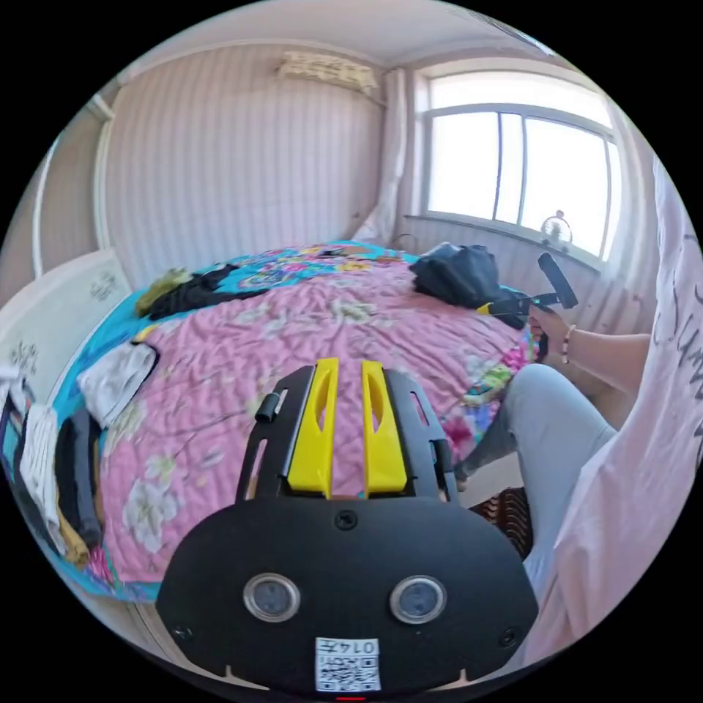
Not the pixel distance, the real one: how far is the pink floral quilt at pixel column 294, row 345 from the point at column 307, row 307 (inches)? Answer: Approximately 11.7 inches
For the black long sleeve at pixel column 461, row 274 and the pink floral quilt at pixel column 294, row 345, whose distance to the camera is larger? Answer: The black long sleeve
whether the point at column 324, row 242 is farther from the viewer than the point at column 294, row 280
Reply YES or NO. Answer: YES
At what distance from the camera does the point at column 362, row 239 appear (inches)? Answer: Approximately 100.6 inches
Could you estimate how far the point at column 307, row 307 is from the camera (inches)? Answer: Approximately 35.2 inches
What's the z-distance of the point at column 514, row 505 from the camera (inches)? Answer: Approximately 12.8 inches
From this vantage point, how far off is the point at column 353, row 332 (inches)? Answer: Approximately 29.0 inches
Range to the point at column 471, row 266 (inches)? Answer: Approximately 34.2 inches
